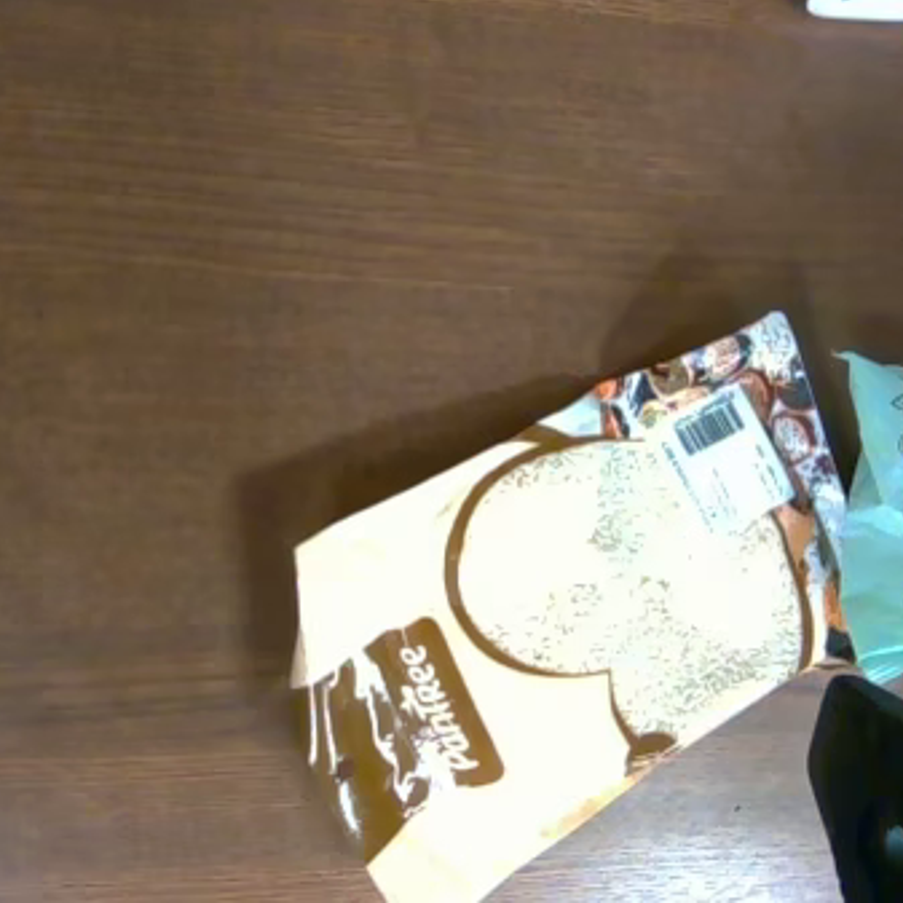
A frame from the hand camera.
[request] In gripper-forward terms, how far away is the barcode label @ 703,430 from the tips (m)? Roughly is fine.
[reply] 0.23
[request] how much left or right till im lined up with the barcode label @ 703,430
[m] Roughly is fine. Use signs: + is right.
[reply] 0.12
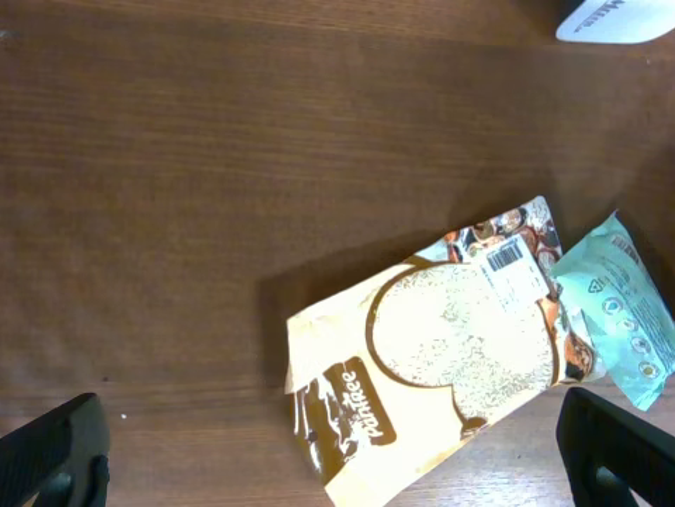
[request] In gripper-forward terms, how far away is the barcode label @ 501,258 from the tips (m)? Roughly is fine.
[reply] 0.23
[request] how much left or right till im lined up with the barcode label @ 501,258
[m] Roughly is fine. Use signs: + is right.
[reply] 0.12
